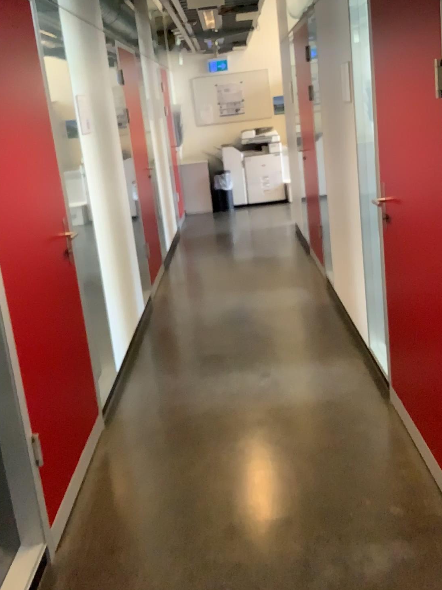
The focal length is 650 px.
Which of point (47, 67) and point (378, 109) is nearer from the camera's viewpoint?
point (378, 109)

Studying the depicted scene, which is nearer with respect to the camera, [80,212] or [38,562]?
[38,562]

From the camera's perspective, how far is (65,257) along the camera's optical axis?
300 cm

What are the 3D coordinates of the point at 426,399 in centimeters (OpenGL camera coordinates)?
(84, -42, -269)

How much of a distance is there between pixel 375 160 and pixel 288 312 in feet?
6.91

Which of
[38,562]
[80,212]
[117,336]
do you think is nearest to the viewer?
[38,562]

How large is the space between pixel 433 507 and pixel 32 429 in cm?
151

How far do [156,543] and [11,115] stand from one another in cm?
171

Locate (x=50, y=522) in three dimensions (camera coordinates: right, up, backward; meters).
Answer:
(-0.67, -0.89, -2.59)

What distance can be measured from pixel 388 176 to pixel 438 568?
150 cm

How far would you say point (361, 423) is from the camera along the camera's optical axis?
316cm

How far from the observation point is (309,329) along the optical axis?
14.6 ft

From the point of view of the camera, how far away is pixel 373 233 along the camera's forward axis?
3382 millimetres

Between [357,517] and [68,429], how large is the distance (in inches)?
50.5

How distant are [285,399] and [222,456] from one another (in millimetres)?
617

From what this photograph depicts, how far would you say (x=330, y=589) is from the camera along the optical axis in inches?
85.4

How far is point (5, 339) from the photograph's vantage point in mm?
2148

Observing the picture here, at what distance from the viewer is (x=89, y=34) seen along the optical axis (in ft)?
12.7

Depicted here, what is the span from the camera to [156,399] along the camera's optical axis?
12.1 feet

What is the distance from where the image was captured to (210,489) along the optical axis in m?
2.78

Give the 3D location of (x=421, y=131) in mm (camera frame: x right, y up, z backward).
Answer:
(718, 587, -2292)

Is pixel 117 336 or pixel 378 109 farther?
pixel 117 336

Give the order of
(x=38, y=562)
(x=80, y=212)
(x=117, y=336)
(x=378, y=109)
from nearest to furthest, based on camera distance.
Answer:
(x=38, y=562) < (x=378, y=109) < (x=80, y=212) < (x=117, y=336)
